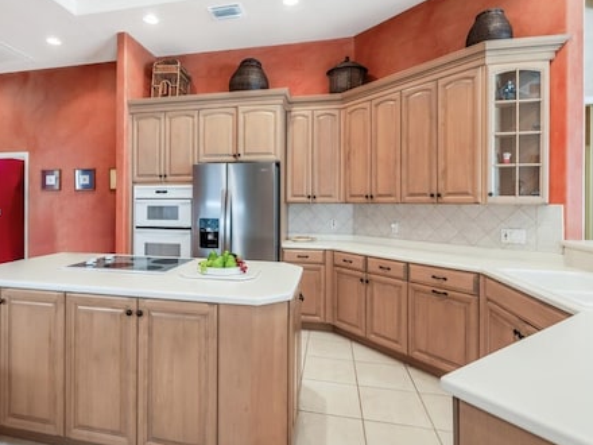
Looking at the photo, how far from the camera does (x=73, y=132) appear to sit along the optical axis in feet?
14.9

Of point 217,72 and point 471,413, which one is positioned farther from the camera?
point 217,72

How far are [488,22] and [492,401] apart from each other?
288cm

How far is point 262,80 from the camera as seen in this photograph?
3.84 meters

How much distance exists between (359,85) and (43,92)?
13.8ft

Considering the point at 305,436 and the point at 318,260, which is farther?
the point at 318,260

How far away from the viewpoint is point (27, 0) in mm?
2918

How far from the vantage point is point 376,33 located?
12.8ft

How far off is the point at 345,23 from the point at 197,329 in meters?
3.49

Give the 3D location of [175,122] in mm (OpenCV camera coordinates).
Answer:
(-1328, -1098, 3780)

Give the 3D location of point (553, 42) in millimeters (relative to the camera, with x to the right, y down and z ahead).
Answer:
(1753, -1258, 2716)

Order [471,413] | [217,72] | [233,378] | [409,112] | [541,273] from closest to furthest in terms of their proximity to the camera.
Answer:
[471,413], [233,378], [541,273], [409,112], [217,72]

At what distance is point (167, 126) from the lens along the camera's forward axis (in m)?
3.78

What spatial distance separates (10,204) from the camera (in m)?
5.27

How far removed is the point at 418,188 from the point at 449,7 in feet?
5.36

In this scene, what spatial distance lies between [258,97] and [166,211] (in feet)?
5.02

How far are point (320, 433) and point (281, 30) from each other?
371cm

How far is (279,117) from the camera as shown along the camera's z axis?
3700 mm

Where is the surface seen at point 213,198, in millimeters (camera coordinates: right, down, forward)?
(-857, -244, 3604)

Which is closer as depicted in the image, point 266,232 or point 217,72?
point 266,232

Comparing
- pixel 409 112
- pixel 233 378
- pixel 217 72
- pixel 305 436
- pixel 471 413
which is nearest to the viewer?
pixel 471 413

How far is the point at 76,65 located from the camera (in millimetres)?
4474

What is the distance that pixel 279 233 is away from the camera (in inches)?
144
